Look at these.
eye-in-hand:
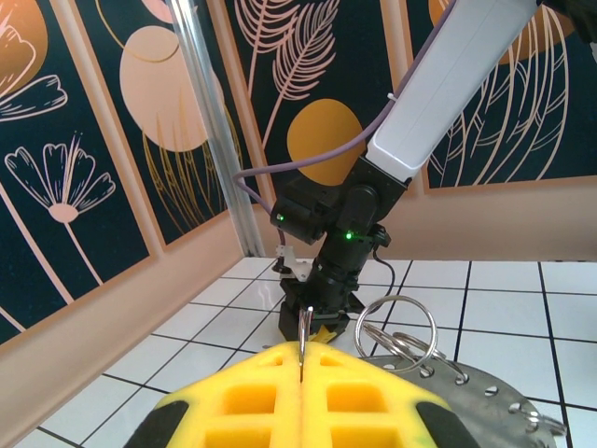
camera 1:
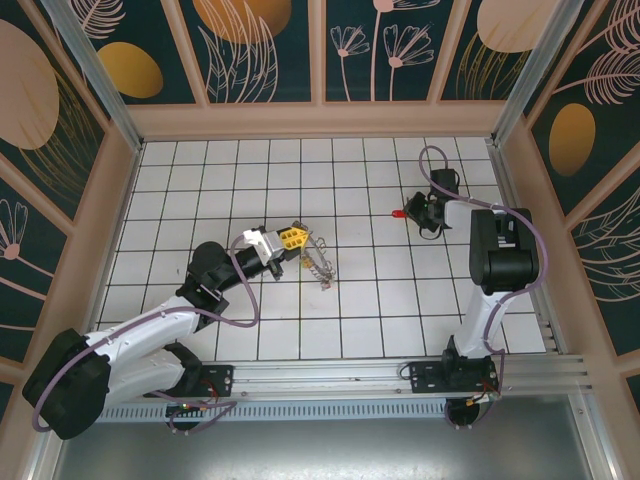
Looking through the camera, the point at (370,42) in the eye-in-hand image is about 655 mm away.
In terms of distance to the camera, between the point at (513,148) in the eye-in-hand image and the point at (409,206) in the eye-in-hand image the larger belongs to the point at (409,206) in the eye-in-hand image.
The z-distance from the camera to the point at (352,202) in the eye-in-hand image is 380 mm.
